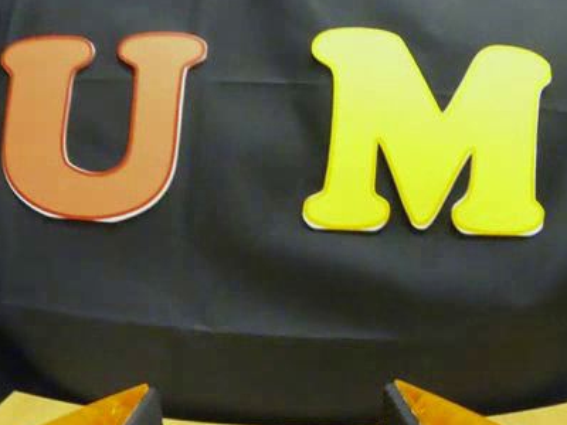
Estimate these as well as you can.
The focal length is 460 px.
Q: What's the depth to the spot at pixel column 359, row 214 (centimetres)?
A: 59.5 centimeters
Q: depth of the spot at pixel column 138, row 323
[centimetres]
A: 59.7 centimeters
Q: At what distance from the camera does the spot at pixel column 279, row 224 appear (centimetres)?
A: 59.2 centimeters
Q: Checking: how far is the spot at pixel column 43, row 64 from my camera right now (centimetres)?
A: 57.4 centimeters
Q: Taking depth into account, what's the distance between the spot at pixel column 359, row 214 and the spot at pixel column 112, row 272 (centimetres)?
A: 35.1 centimeters
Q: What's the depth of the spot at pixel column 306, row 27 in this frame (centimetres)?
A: 57.1 centimeters
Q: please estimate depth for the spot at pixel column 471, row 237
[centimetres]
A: 60.5 centimeters
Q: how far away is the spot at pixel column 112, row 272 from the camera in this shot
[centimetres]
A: 59.5 centimeters
